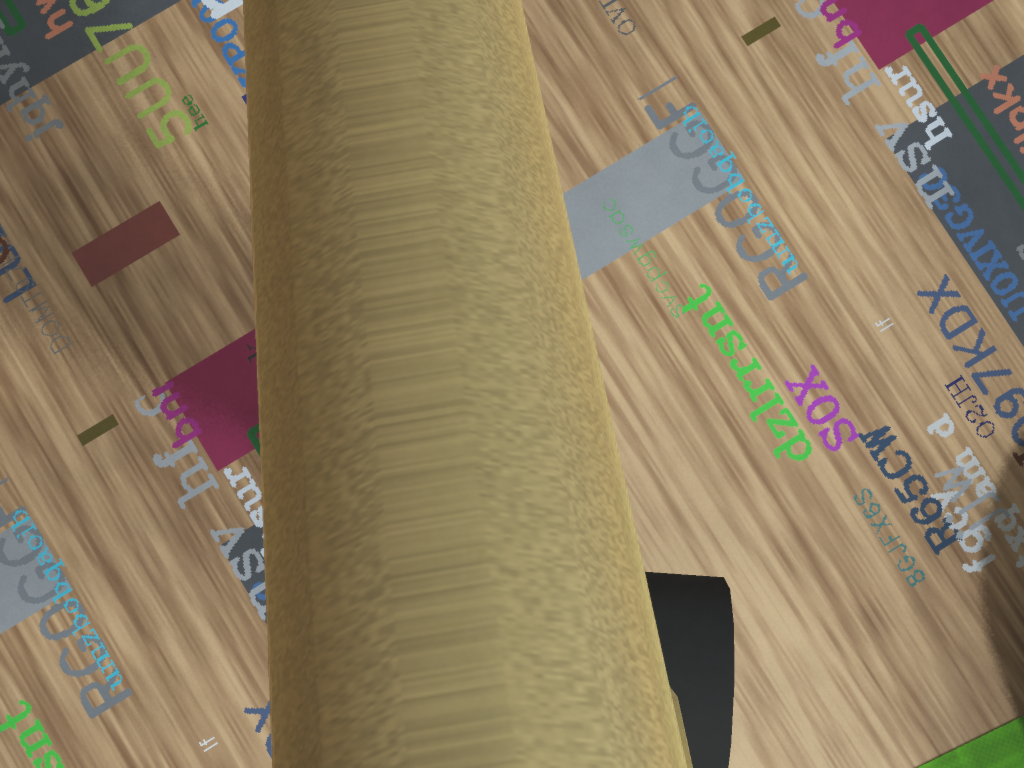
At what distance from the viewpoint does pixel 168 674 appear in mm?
603

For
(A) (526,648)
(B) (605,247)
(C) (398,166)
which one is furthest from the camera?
(B) (605,247)

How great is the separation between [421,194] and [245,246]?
1.294 ft

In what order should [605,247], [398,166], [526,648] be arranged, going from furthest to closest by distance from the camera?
[605,247], [398,166], [526,648]

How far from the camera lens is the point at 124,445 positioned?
61.4 centimetres

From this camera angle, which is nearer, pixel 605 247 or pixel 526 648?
pixel 526 648

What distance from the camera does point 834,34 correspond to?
636 mm

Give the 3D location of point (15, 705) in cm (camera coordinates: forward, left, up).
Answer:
(60.1, 17.2, -11.1)

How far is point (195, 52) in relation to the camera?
0.635 meters

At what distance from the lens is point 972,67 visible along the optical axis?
63.5cm

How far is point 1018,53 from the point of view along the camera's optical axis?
635 millimetres

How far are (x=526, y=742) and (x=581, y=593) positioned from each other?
0.023m

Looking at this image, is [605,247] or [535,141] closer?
[535,141]

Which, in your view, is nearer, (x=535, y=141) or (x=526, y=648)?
(x=526, y=648)

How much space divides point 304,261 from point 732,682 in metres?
0.204

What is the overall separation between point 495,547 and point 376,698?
0.075 ft

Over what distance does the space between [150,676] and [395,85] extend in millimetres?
392

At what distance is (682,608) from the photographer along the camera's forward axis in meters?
0.418

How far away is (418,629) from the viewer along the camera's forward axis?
7.60 inches

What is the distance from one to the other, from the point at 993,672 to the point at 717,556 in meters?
0.104

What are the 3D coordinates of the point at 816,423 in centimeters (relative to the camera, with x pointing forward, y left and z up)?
(61.6, -10.8, -1.4)

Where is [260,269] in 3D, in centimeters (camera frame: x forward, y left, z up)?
(25.1, 3.6, 1.7)

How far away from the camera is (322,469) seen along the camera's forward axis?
0.214 metres
